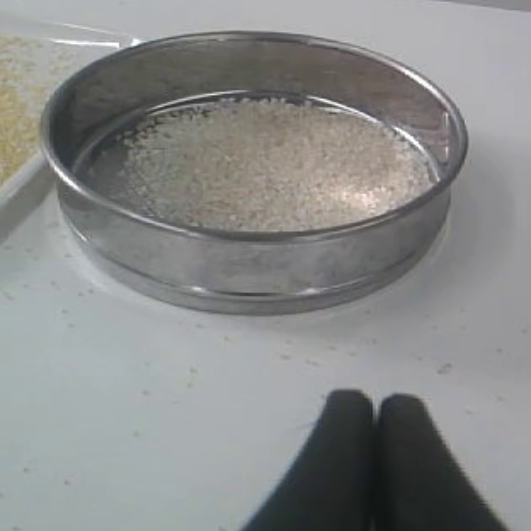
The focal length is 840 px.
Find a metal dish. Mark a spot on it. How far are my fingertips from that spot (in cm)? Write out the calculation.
Where the fingertips would meet: at (371, 455), depth ≈ 12.0 cm
Metal dish: at (225, 271), depth ≈ 35.0 cm
Ahead = object depth - fingertip depth = 35.0 - 12.0 = 23.0 cm
Right of the fingertips ≈ -6.2 cm
Down from the fingertips ≈ -1.6 cm
Total distance = √(ahead² + right² + down²) = √(23.0² + (-6.2)² + (-1.6)²) = 23.9 cm
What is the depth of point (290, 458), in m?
0.311
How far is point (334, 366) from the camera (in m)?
0.351
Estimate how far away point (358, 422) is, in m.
0.105
